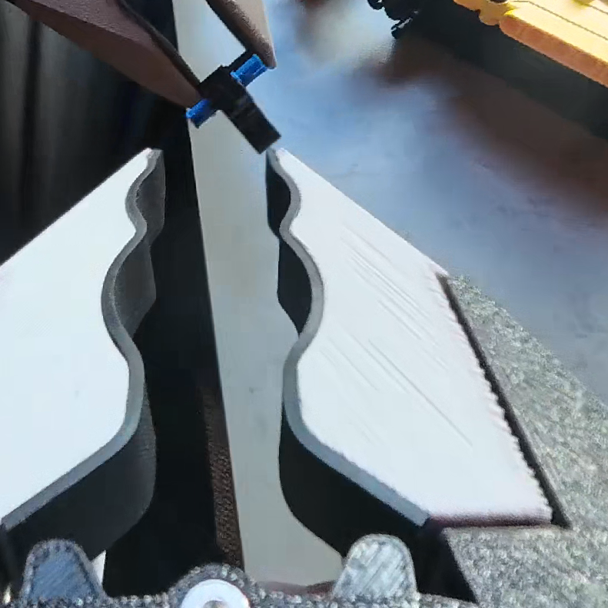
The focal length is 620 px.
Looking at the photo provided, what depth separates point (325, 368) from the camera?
8.4cm

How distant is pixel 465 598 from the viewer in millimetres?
65

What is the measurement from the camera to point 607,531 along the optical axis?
71 mm

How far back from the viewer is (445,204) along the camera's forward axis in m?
0.20

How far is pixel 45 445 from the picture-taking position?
0.07 meters

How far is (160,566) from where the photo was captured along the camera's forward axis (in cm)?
17.2
